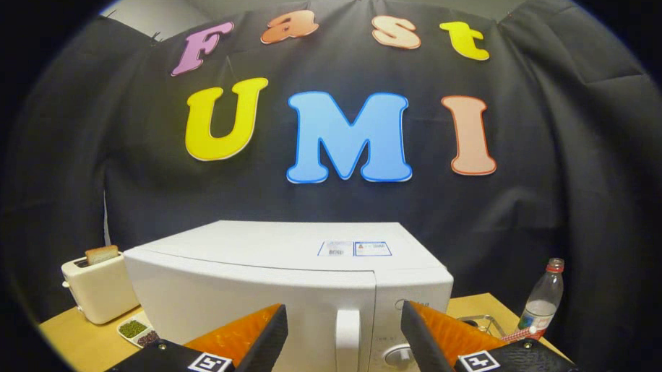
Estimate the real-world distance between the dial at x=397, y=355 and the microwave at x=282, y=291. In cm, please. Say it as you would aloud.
thirteen centimetres
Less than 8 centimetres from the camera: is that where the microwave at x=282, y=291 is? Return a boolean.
false
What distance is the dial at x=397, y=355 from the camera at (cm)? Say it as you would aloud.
fifteen centimetres
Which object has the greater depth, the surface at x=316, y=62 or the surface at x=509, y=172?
the surface at x=316, y=62
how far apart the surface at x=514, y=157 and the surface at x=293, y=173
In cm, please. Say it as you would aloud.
sixty-six centimetres
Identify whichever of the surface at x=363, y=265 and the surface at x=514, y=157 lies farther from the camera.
the surface at x=514, y=157
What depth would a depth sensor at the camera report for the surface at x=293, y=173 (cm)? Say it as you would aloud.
sixty-four centimetres
